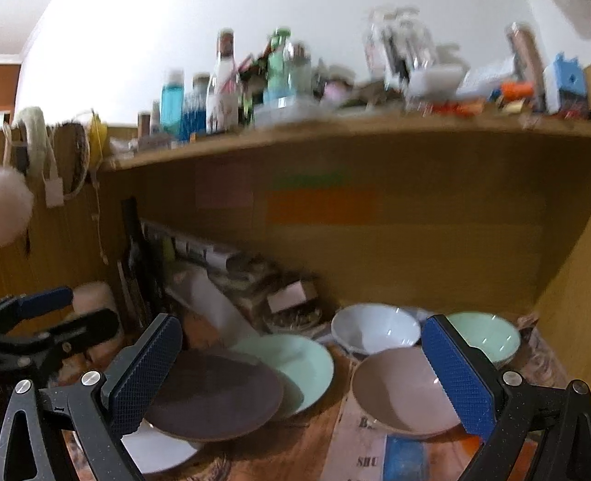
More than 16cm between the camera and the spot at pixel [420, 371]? Yes
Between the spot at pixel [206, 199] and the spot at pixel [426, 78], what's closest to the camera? The spot at pixel [426, 78]
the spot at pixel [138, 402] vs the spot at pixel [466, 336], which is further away The spot at pixel [466, 336]
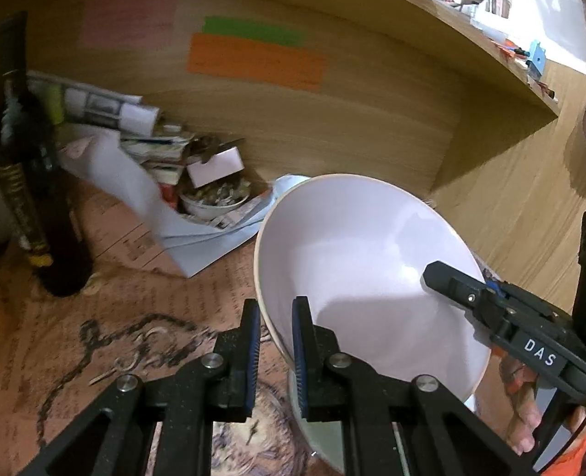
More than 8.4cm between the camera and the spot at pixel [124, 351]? Yes
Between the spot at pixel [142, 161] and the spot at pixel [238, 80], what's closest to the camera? The spot at pixel [142, 161]
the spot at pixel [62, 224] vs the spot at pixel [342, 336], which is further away The spot at pixel [62, 224]
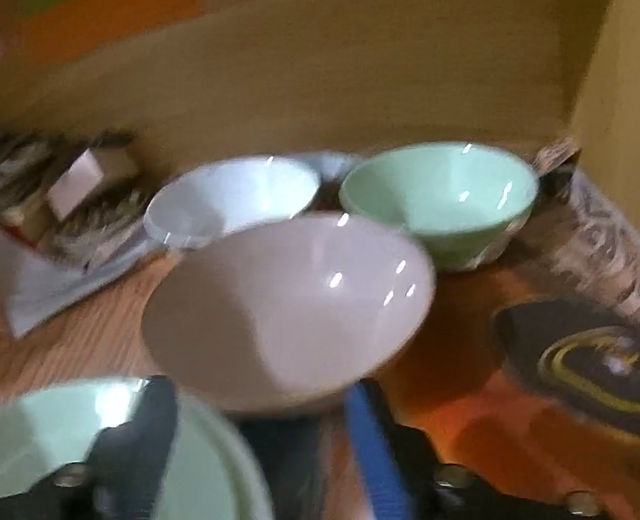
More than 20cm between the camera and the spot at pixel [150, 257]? Yes
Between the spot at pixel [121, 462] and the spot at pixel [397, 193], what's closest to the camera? The spot at pixel [121, 462]
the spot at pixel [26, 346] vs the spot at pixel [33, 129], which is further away The spot at pixel [33, 129]
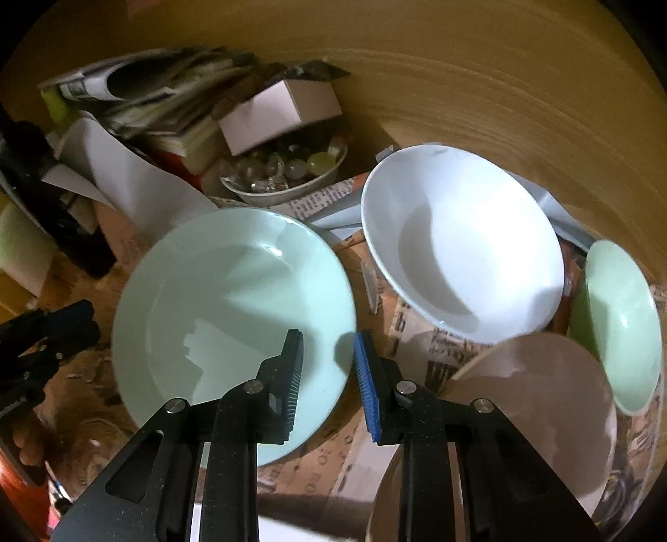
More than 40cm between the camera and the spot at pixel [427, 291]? No
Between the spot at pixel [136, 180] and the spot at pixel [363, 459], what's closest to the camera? The spot at pixel [363, 459]
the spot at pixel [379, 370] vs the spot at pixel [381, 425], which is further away The spot at pixel [379, 370]
